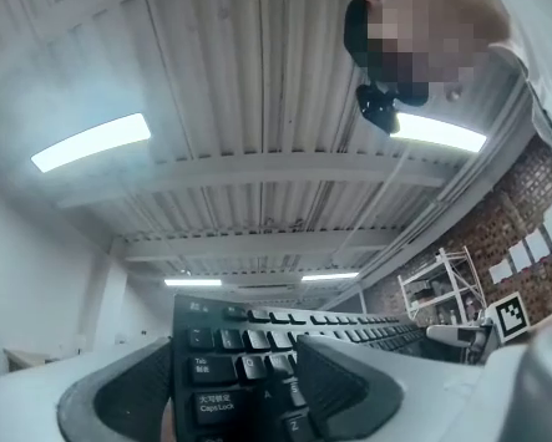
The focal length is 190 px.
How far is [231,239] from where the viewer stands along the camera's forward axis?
3033 mm

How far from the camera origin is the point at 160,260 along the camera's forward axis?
3.455 metres

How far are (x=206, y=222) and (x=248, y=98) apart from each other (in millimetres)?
1848

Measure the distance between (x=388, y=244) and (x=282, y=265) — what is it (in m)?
2.243

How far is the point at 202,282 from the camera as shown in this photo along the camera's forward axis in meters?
3.222

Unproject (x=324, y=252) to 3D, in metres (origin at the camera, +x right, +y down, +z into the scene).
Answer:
(0.833, 0.514, 3.178)

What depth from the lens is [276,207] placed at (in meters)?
2.690

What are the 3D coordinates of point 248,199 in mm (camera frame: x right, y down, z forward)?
(-361, -289, 2505)

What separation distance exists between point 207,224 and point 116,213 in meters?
1.452

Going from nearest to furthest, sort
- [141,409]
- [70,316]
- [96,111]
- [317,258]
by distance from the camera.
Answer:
[141,409] → [96,111] → [70,316] → [317,258]

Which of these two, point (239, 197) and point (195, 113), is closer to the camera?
point (195, 113)

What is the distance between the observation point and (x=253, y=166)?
1.856m

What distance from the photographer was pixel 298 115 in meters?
1.712

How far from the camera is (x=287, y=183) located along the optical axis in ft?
7.781

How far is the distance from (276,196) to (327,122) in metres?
1.086

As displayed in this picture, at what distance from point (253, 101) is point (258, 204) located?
135.0 cm

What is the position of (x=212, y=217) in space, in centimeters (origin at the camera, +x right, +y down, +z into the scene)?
(-92.9, -7.0, 266.5)

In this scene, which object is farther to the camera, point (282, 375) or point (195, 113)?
point (195, 113)

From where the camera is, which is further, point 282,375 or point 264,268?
point 264,268

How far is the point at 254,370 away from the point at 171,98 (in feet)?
6.189

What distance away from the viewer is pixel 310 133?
188.4cm

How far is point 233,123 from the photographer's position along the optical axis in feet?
5.447

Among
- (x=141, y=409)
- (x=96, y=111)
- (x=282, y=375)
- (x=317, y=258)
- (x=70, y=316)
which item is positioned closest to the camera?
(x=141, y=409)
